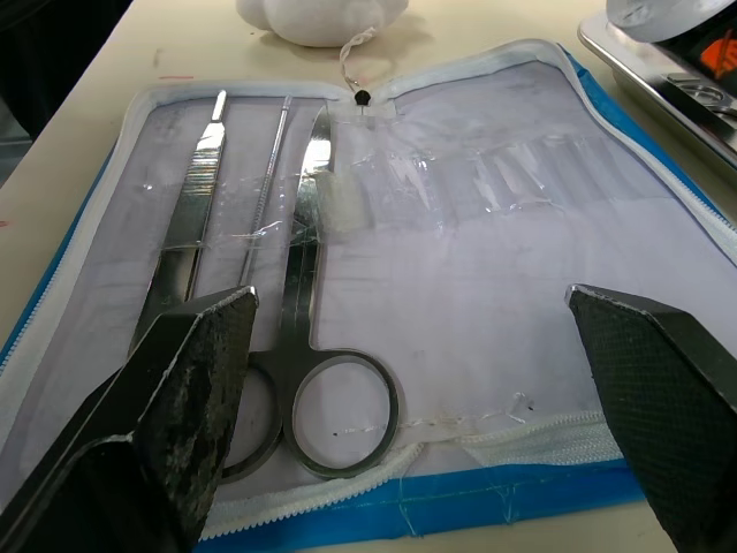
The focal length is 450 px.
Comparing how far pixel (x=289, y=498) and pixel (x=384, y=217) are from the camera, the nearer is pixel (x=289, y=498).
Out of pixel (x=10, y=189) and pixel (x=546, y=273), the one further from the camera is pixel (x=10, y=189).
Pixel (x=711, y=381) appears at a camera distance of 6.2cm.
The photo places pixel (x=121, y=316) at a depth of 9.9cm.
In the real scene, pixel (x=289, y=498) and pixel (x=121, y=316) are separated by 5.5cm, point to point.
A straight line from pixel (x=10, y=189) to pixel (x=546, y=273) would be 15.6cm long.
